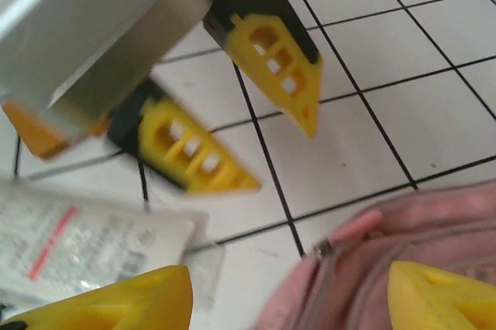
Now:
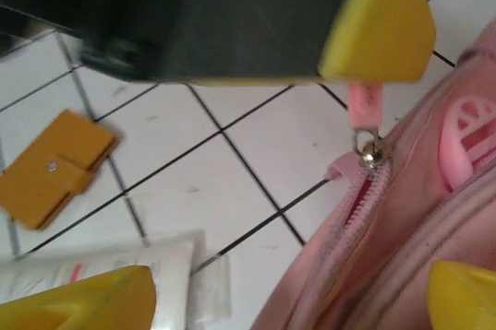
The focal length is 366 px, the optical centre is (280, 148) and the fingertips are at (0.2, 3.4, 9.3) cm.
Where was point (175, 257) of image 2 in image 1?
[172, 232]
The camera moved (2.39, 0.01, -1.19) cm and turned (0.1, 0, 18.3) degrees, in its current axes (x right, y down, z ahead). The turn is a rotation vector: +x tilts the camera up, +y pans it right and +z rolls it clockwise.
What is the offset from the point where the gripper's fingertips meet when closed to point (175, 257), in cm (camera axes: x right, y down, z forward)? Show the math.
Match in image 1: (172, 232)
Lens distortion: small
With the camera's turn undone = (172, 232) rotated by (-0.1, 0, -18.3) degrees = (204, 262)
Shift in x = 204 - 175 = 29 px
Pixels from centre = 204 - 280 = -76 px
Depth = (focal length * move right - pixels from centre * move ahead) / shift = (366 * 2.39 - (-76) * (-1.19)) / 29 = (874.74 - 90.44) / 29 = 784.3 / 29 = 27.0 cm
Right of the camera = (x - centre x) * depth / focal length = (175 - 280) * 27.0 / 366 = -7.7 cm
Down from the camera = (y - centre y) * depth / focal length = (257 - 148) * 27.0 / 366 = 8.0 cm
From the fingertips = (right, down, depth) - fingertips = (-7.7, 8.0, 27.0) - (0.2, 3.4, 9.3) = (-7.9, 4.6, 17.7) cm
Is that point where the fingertips would close? no
